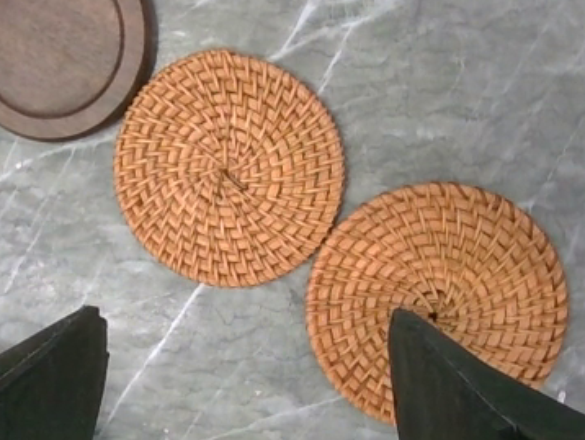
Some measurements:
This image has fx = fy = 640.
A person stands in front of the camera, facing it. Which of their hands, right or left, is farther from the wooden coaster at 51,17?
(A) left (B) right

A

If you covered the right half of this photo with your hand, would most of the brown coaster at 450,254 still be visible?
(A) yes (B) no

B

